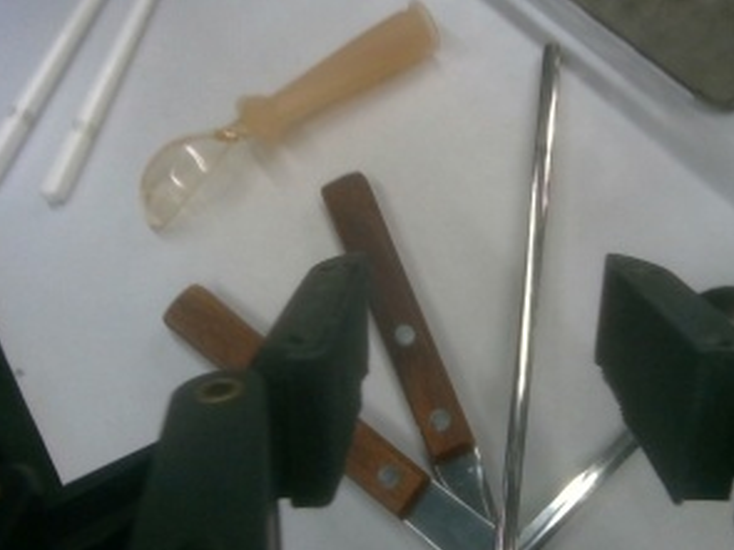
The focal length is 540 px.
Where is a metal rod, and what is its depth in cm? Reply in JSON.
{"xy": [551, 58], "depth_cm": 20.9}
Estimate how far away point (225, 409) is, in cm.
6.4
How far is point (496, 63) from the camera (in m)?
0.21
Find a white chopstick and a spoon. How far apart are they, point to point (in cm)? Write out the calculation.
White chopstick: at (6, 145), depth: about 21.1 cm
Spoon: at (396, 43), depth: about 20.1 cm
Difference in the image plane: about 15.8 cm
Depth difference = 21.1 - 20.1 = 1.0 cm
Distance = sqrt(difference in the image plane^2 + depth difference^2) = sqrt(15.8^2 + 1.0^2) = 15.8 cm
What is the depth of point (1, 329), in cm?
18.3
